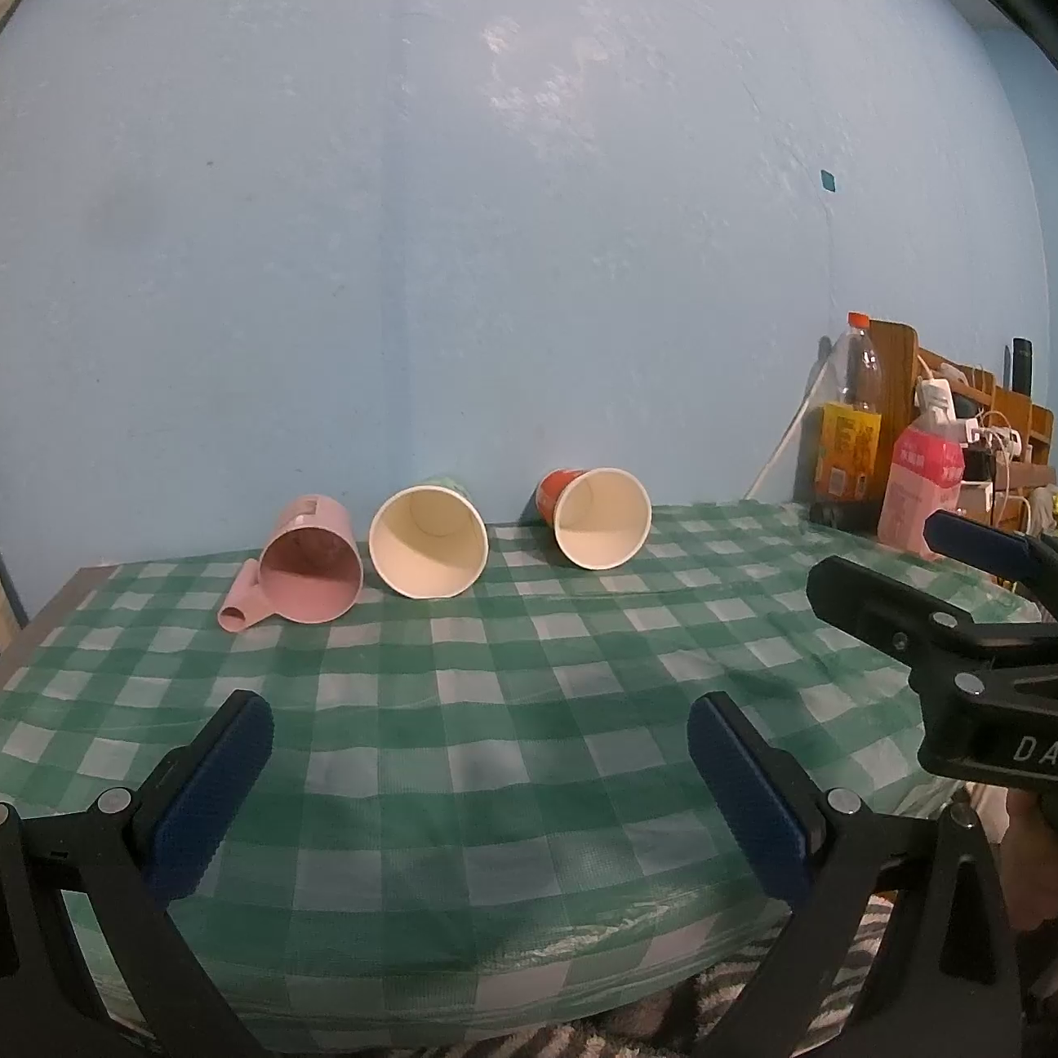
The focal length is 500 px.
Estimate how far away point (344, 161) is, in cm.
34.3
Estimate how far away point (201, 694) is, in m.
0.261
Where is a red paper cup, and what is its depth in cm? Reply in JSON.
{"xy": [596, 510], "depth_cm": 46.3}
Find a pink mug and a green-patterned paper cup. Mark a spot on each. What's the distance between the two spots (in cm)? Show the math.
Pink mug: at (306, 576), depth ≈ 38.7 cm
Green-patterned paper cup: at (428, 544), depth ≈ 40.5 cm
Difference across the image ≈ 10.1 cm
Depth difference = 40.5 - 38.7 = 1.8 cm
Total distance = √(difference across the image² + depth difference²) = √(10.1² + 1.8²) = 10.3 cm
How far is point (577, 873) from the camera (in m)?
0.167
